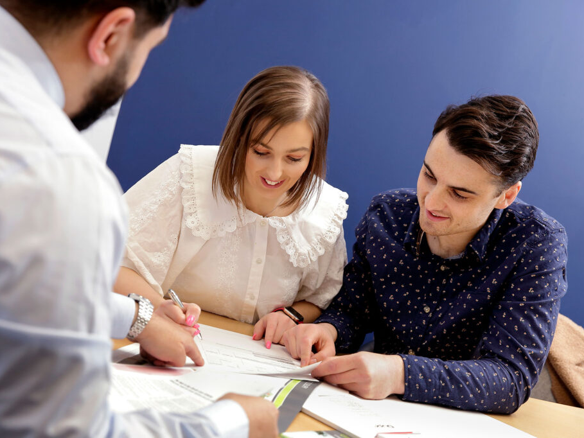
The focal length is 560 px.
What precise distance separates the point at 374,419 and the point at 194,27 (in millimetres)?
1577

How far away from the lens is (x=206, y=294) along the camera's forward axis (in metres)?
1.65

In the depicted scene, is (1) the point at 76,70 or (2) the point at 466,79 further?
(2) the point at 466,79

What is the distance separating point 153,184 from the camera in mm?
1601

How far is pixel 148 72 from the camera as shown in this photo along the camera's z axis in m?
2.09

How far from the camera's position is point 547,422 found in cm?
131

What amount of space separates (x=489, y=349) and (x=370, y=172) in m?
1.00

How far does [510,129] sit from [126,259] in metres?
1.08

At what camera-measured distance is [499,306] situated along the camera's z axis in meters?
1.45

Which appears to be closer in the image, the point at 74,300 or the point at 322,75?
the point at 74,300

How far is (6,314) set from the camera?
475mm

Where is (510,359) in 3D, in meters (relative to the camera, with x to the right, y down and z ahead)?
(0.53, 0.34, 1.35)

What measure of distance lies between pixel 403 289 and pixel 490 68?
110 cm

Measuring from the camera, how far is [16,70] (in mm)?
554

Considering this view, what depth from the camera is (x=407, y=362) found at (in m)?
1.25

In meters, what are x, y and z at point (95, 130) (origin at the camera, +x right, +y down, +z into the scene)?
(-0.58, -0.26, 1.65)

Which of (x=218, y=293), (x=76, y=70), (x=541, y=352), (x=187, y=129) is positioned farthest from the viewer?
(x=187, y=129)

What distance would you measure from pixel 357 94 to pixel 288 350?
115 centimetres

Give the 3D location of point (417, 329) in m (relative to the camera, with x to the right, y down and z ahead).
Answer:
(0.36, 0.31, 1.58)

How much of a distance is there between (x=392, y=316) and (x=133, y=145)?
117 centimetres

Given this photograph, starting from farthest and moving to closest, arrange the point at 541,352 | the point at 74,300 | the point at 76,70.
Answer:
the point at 541,352 > the point at 76,70 > the point at 74,300

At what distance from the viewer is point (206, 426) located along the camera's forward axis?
0.64 meters

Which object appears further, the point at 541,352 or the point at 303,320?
the point at 303,320
